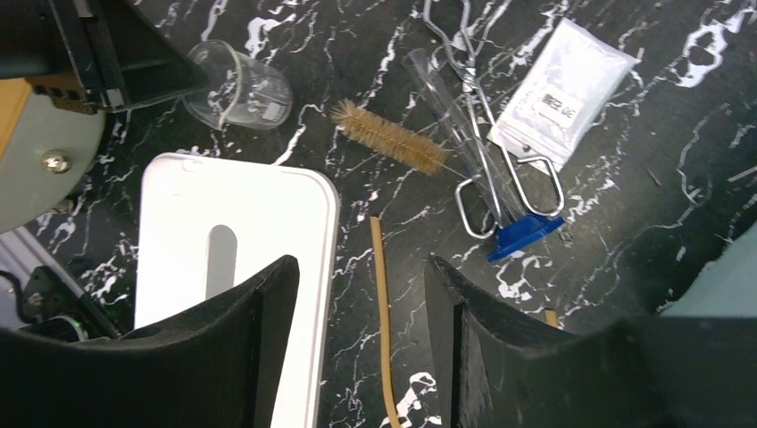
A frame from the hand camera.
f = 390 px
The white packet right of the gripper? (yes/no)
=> yes
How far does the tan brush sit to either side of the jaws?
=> right by 0.002 m
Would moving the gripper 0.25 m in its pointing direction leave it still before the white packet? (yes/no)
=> no
